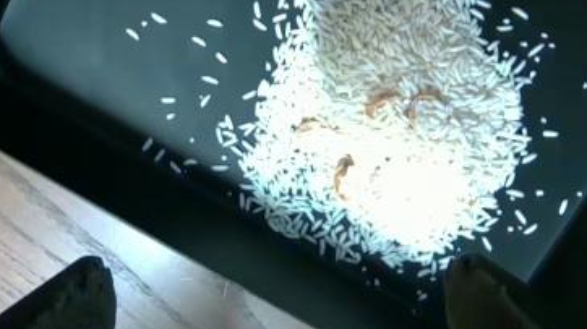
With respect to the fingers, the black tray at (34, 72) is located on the left.
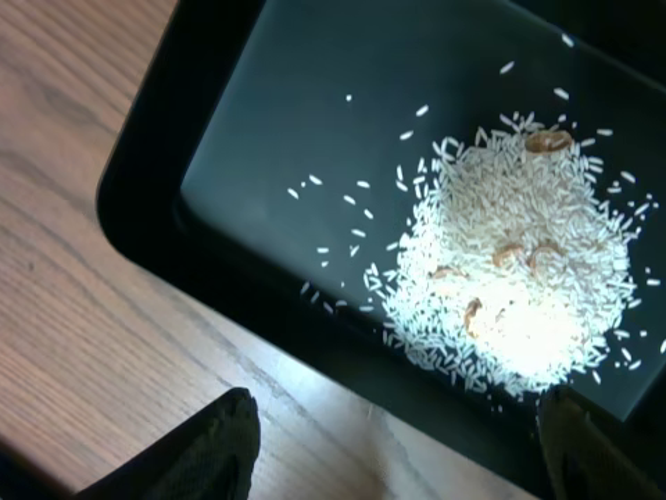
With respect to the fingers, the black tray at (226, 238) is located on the left.
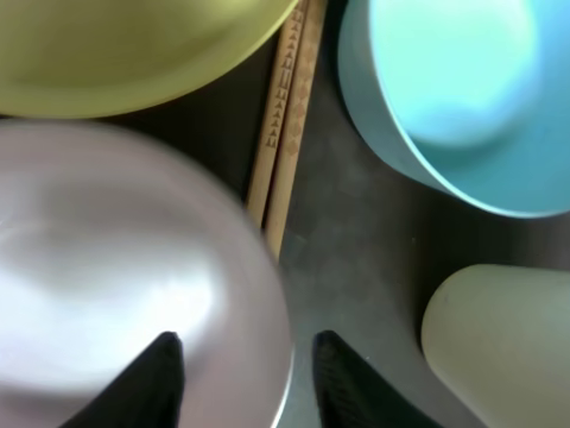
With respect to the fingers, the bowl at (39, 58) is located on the left.
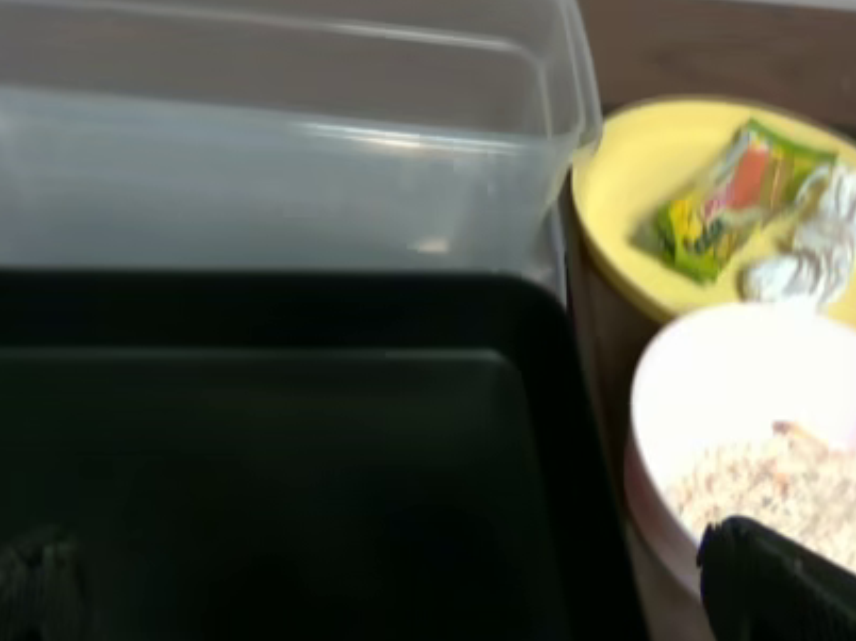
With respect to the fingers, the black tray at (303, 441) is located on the left.
